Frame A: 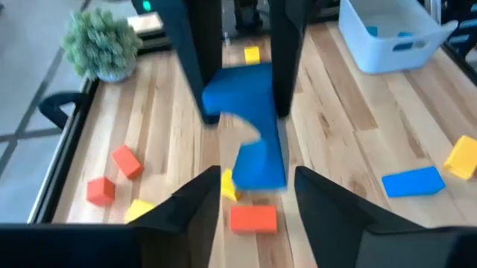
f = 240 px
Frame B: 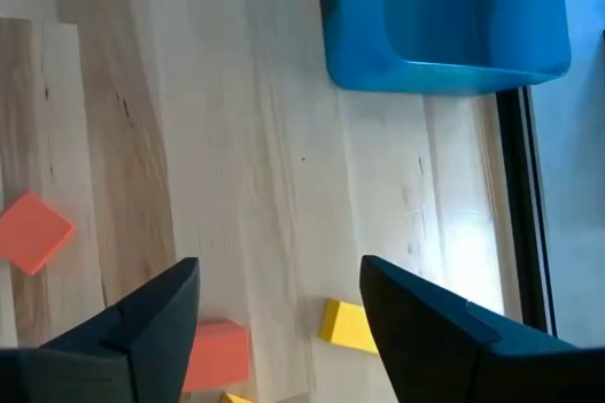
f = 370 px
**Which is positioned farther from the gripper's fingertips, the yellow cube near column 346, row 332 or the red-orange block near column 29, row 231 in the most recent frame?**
yellow cube

